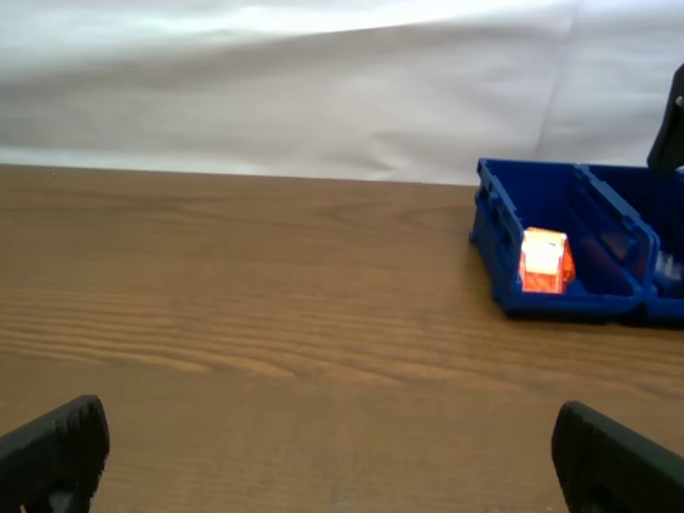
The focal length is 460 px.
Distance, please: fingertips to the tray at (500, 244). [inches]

~13.0 inches.

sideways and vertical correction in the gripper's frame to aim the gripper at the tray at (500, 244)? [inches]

Right by 5.2 inches, down by 3.5 inches.

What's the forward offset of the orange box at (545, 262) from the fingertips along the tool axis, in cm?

~27.2 centimeters.

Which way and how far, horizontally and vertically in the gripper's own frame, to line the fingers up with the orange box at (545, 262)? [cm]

Right by 16.4 centimeters, down by 9.6 centimeters.

